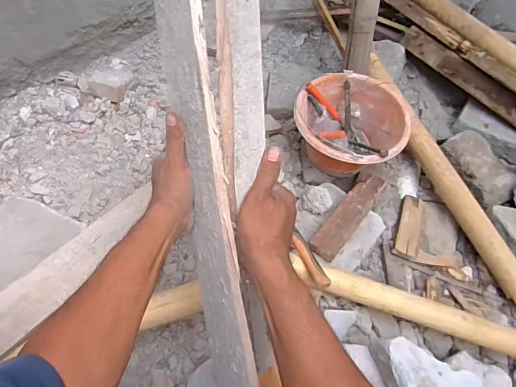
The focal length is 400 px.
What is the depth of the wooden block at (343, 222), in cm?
91.9
